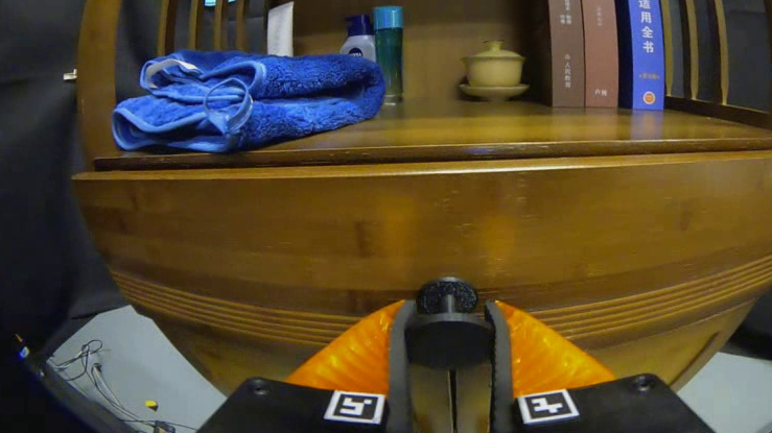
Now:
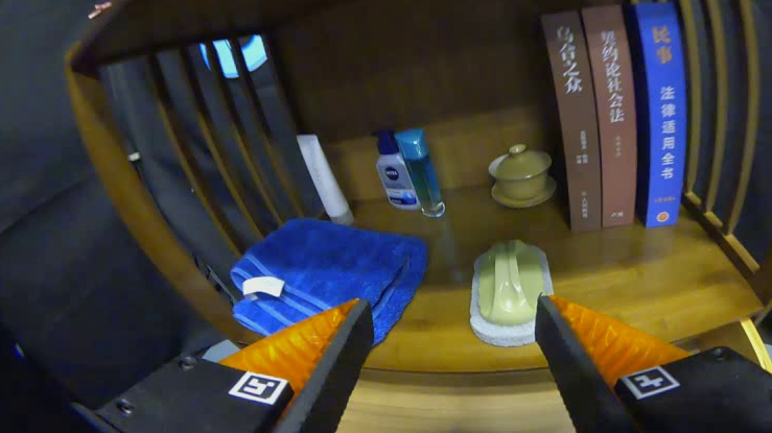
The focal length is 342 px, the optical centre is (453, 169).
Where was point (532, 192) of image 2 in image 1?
[506, 78]
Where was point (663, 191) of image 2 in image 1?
[647, 67]
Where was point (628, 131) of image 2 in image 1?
[607, 5]
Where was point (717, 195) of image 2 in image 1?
[700, 74]
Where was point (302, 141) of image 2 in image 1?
[273, 13]
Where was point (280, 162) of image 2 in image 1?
[245, 30]
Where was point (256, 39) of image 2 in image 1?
out of view
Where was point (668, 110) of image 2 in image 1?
out of view
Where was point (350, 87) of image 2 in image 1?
out of view
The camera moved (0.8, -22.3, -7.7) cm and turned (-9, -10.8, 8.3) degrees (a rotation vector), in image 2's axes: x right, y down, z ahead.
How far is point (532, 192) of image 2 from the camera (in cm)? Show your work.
Match in image 1: (506, 78)
Lens distortion: too large to triangulate
Estimated depth: about 42.8 cm
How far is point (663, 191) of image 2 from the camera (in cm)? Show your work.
Match in image 1: (647, 67)
Lens distortion: too large to triangulate
Estimated depth: about 30.8 cm
